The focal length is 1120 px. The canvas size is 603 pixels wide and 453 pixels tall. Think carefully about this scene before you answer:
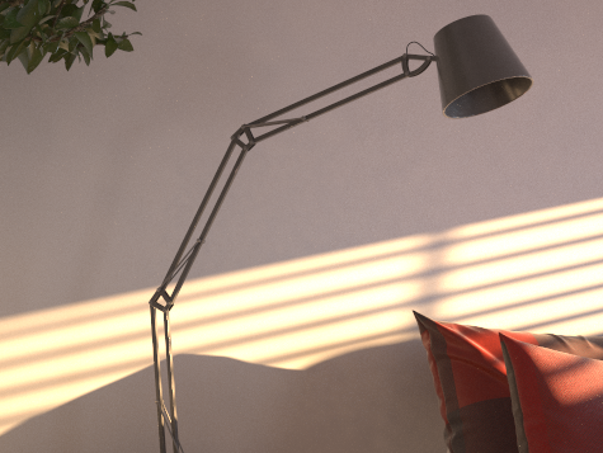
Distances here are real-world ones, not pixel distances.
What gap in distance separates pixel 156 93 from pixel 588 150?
113 centimetres

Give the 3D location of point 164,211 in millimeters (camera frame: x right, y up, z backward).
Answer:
(-328, 35, -2750)

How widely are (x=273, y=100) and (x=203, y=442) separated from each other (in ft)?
2.81

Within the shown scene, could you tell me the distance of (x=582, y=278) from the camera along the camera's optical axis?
117 inches

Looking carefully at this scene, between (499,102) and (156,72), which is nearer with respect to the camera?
(499,102)

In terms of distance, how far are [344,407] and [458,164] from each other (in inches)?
27.2

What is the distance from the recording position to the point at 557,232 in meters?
2.94

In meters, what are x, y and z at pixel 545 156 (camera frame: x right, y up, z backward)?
(0.64, 0.18, -2.93)

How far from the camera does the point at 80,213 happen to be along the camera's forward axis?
2.71 metres

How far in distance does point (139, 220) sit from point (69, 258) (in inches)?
7.3

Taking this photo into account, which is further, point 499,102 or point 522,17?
point 522,17

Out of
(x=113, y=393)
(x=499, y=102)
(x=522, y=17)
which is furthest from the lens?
(x=522, y=17)

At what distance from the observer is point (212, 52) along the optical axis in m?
2.77

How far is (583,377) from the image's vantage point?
236 centimetres

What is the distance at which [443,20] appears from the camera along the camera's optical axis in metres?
2.88

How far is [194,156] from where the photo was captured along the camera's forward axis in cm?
276

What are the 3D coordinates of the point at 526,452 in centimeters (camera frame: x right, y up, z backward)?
(47, -47, -231)

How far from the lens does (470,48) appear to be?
2.21 m

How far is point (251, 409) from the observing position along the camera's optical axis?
9.18ft

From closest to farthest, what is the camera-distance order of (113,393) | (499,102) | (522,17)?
(499,102)
(113,393)
(522,17)

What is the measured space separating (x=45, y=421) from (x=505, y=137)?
1351 mm

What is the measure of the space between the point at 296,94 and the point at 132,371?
785 mm

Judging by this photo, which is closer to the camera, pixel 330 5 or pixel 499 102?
pixel 499 102
